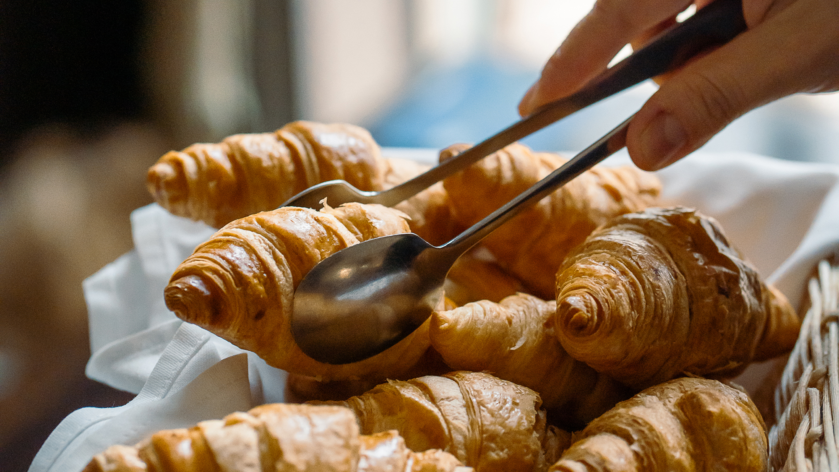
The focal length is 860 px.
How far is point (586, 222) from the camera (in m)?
0.31
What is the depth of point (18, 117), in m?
0.42
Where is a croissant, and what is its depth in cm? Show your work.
Pixel: (287, 174)
Opposite edges: (149, 171), (441, 184)
Span in the image = √((441 - 149)² + (184 - 171)²) = 292 px
True span ≈ 10.5 cm
Distance from the camera = focal length · true span / span in the image = 860 · 10.5 / 292 = 30.9 cm
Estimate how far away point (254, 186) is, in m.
0.30
